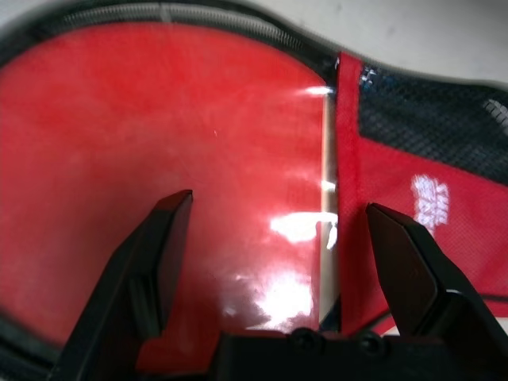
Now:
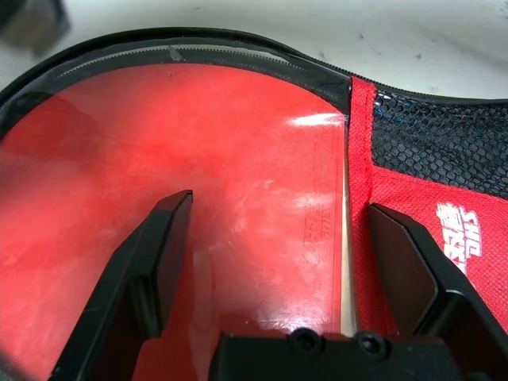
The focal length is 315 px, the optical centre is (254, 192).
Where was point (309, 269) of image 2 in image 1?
[281, 239]
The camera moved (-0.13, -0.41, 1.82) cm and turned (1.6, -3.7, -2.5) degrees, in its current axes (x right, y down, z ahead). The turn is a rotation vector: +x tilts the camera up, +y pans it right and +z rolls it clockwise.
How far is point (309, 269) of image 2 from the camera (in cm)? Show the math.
Same point in image 1: (281, 239)
Lens distortion: small
Without the rotation = (281, 239) rotated by (-1.6, 3.7, 2.5) degrees = (300, 250)
Shift in y = 250 - 269 = -19 px
Pixels from centre = 250 - 192 = 58 px
Depth = (focal length * move down - pixels from centre * move ahead) / shift = (315 * (-0.41) - 58 * 1.82) / (-19) = (-129.15 - 105.56) / (-19) = -234.71 / (-19) = 12.4 cm
